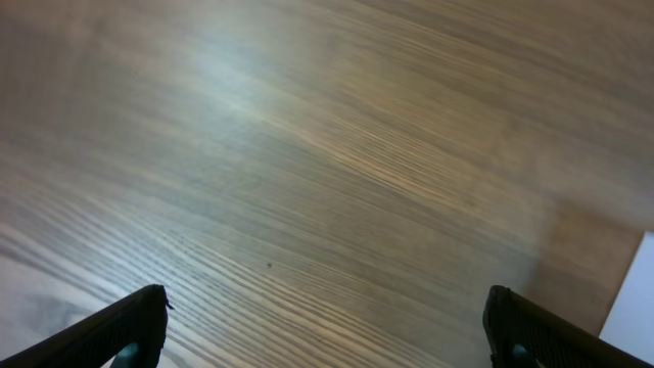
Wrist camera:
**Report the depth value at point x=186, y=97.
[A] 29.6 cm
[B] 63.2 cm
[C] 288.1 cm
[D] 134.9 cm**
A

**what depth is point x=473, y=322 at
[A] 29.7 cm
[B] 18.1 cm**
A

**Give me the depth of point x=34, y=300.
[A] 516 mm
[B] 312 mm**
B

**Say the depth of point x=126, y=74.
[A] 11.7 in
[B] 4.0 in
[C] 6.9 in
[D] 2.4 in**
A

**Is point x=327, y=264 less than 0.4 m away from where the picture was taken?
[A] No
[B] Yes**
B

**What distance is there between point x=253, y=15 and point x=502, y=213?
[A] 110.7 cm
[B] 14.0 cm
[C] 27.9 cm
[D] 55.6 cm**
C

